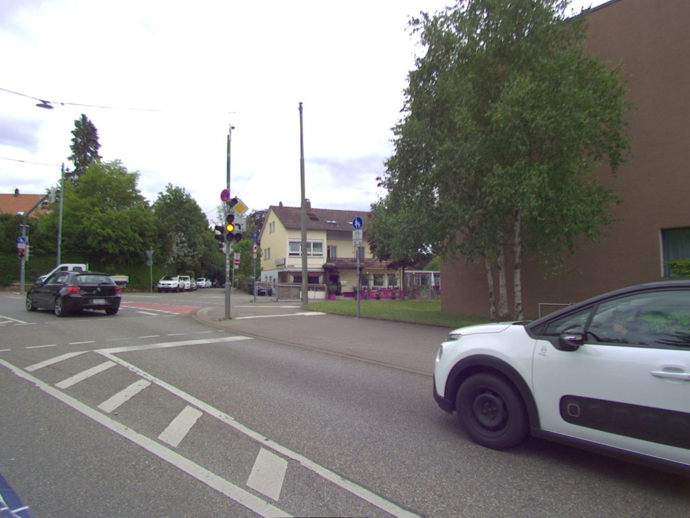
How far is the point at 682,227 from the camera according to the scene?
42.5ft

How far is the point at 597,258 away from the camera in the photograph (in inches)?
561

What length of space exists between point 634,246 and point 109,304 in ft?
52.5

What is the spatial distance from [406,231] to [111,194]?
1331 inches

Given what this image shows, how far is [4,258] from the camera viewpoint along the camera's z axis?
31293mm

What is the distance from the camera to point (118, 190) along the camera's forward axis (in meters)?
39.0

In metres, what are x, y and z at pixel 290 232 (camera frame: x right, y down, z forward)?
(-5.69, -2.67, 44.73)

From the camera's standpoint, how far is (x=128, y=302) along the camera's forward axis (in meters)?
13.1

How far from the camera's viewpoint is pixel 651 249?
43.4 ft

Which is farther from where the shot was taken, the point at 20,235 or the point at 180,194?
the point at 180,194

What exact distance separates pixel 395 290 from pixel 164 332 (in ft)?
131

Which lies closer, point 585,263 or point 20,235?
point 585,263

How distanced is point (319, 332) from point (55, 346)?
5754 mm

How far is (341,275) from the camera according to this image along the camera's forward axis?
4850 centimetres

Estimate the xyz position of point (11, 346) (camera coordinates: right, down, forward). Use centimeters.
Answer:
(-642, 165, 802)

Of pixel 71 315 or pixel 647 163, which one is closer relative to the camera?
pixel 71 315

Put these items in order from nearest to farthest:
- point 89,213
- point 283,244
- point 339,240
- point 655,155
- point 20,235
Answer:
1. point 655,155
2. point 20,235
3. point 89,213
4. point 283,244
5. point 339,240

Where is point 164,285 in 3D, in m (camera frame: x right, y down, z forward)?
(-16.29, 2.36, 38.10)

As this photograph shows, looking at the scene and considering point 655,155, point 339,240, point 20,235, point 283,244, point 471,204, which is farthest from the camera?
point 339,240

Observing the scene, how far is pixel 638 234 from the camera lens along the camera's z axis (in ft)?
44.1

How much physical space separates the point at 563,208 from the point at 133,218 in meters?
35.2

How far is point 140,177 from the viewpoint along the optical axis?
38.2 metres

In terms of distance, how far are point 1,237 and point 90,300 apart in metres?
27.1
